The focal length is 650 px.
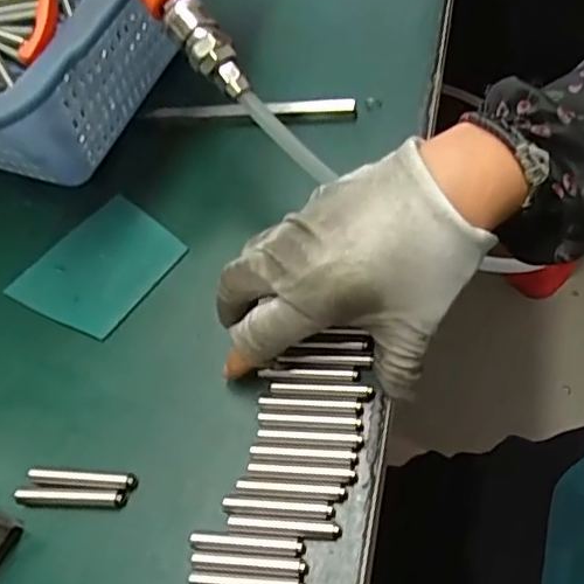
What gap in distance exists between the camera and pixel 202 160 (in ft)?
1.410

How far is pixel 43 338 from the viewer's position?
0.368m

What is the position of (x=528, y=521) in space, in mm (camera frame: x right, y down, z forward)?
(190, 185, 498)

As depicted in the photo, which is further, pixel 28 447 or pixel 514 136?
pixel 28 447

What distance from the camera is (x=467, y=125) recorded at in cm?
27.3

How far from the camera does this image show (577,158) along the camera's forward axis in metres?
0.244

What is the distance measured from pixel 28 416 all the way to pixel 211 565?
0.418 feet

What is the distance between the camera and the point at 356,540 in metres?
0.278

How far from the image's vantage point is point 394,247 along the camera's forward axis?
0.260m

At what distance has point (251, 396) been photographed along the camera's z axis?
32.0 cm

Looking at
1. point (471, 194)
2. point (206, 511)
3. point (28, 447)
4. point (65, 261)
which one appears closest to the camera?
point (471, 194)

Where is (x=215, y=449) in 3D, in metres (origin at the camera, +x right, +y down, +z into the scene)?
(-0.033, 0.073, 0.313)

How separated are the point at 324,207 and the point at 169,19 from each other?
12.2 cm

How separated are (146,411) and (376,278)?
0.141m

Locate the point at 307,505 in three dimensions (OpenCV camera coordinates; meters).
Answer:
(0.008, 0.093, 0.286)

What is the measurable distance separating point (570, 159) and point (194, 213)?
0.841ft

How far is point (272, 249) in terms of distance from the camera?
293 mm

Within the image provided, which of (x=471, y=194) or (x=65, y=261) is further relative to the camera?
(x=65, y=261)

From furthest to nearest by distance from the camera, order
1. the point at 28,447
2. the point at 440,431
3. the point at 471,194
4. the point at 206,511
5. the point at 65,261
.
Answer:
1. the point at 440,431
2. the point at 65,261
3. the point at 28,447
4. the point at 206,511
5. the point at 471,194

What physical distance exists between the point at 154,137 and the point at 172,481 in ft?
0.725

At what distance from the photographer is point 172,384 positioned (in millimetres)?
338

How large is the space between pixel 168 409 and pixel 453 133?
188 millimetres

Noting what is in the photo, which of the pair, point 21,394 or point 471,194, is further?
point 21,394
